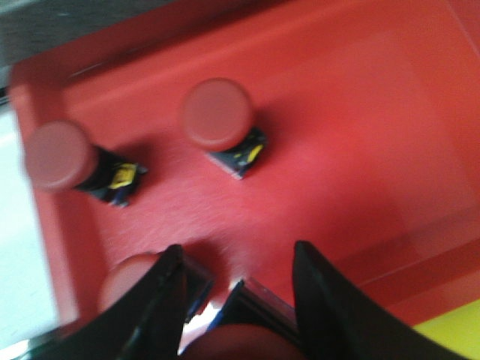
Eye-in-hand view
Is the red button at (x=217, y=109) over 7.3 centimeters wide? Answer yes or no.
no
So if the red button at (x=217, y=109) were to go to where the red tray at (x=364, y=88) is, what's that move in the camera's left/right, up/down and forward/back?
9.8 centimeters to the right; 2.6 centimeters up; 7.1 centimeters forward
